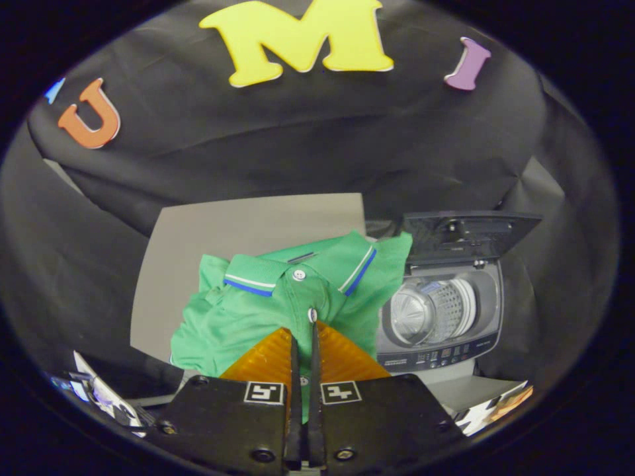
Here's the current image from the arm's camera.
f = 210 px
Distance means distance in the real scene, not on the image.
### Between point 480,229 and point 281,176, what's the distance?
0.56 m

### Checking: how far is point 262,138 from my camera right now?
0.48 m

### Where in the image can you see a washing machine?
439,311

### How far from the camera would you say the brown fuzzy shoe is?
No brown fuzzy shoe visible

